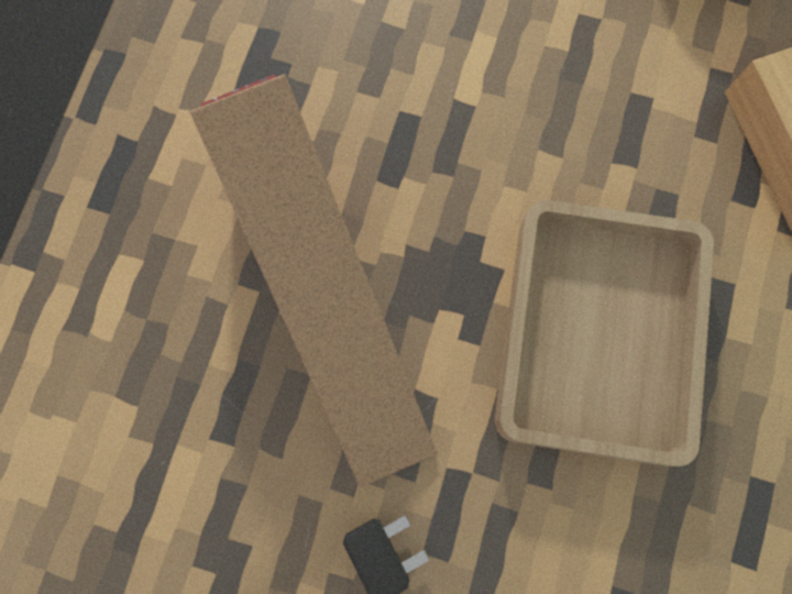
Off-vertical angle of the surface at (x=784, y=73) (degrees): 90
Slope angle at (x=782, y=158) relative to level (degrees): 90
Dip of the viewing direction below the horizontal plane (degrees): 78
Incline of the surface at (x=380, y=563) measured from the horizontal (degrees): 0
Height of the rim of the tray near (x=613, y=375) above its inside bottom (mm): 20
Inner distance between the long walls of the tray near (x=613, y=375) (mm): 100
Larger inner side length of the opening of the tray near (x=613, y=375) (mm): 133
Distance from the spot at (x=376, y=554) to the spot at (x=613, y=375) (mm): 177
